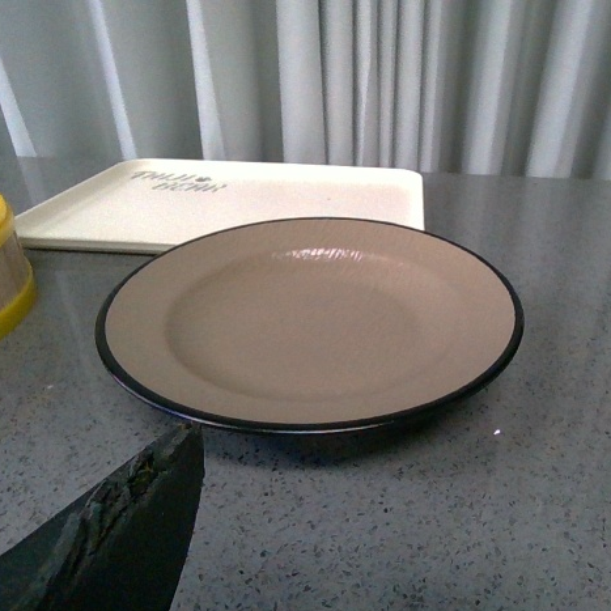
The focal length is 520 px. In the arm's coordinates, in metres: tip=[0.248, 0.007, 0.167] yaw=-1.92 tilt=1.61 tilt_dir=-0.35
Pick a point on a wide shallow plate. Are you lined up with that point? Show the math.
Wide shallow plate: at (302, 326)
Going straight down, the gripper lands: below the image
Gap right in the image ~ -0.047 m
Gap up in the image ~ 0.208 m
Image right, in the arm's axes = (cos(yaw), sin(yaw)) = (cos(-1.92), sin(-1.92)) = (-0.342, -0.940)
Image up, in the arm's axes = (-sin(yaw), cos(yaw)) = (0.940, -0.342)
Move = gap right * image right + gap up * image up = -0.047 * (-0.342, -0.940) + 0.208 * (0.940, -0.342) = (0.212, -0.027) m
Target = tip + move = (0.248, 0.007) + (0.212, -0.027) = (0.460, -0.020) m
Length of the move = sqrt(0.212**2 + (-0.027)**2) = 0.214 m
Lined up (within 0.02 m)? 0.214 >= 0.02, so no
